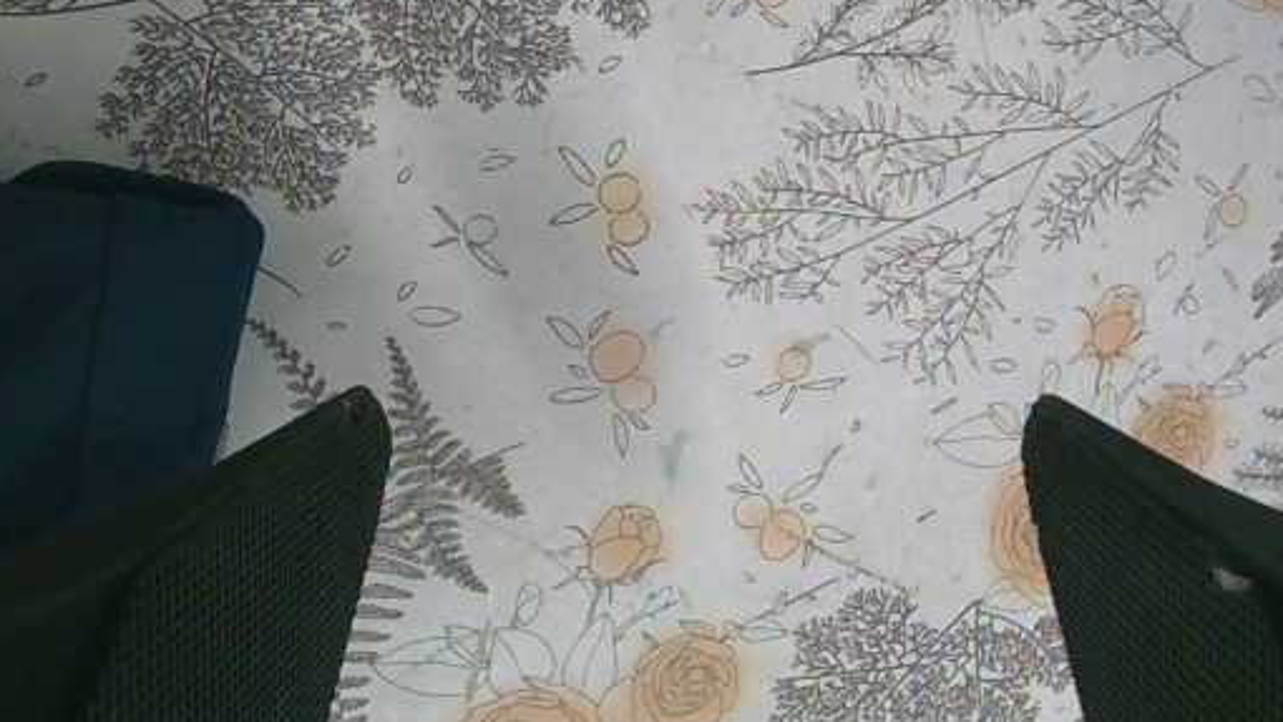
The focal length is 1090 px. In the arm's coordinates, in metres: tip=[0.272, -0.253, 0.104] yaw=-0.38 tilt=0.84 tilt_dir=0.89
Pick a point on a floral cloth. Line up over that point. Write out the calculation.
Floral cloth: at (826, 51)
Going straight down, the gripper lands at: (576, 325)
Error right in the image ~ 0.058 m
Error up in the image ~ 0.062 m
Image right, in the arm's axes = (cos(yaw), sin(yaw)) = (cos(-0.38), sin(-0.38)) = (0.929, -0.371)
Image up, in the arm's axes = (-sin(yaw), cos(yaw)) = (0.371, 0.929)
Move = error right * image right + error up * image up = 0.058 * (0.929, -0.371) + 0.062 * (0.371, 0.929) = (0.077, 0.036) m
New position = tip + move = (0.272, -0.253) + (0.077, 0.036) = (0.349, -0.217) m
Distance to move = sqrt(0.077**2 + 0.036**2) = 0.085 m
Lined up already (within 0.02 m)? 0.085 >= 0.02, so no
